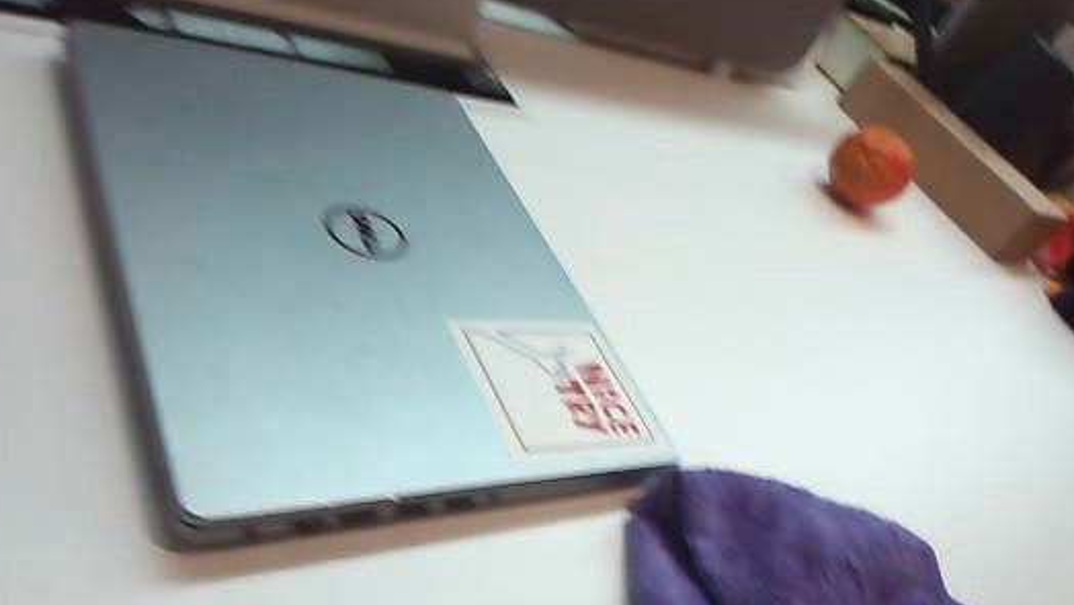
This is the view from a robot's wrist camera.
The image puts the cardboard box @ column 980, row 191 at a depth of 1.012 m.
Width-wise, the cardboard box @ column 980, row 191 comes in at 0.083 m.
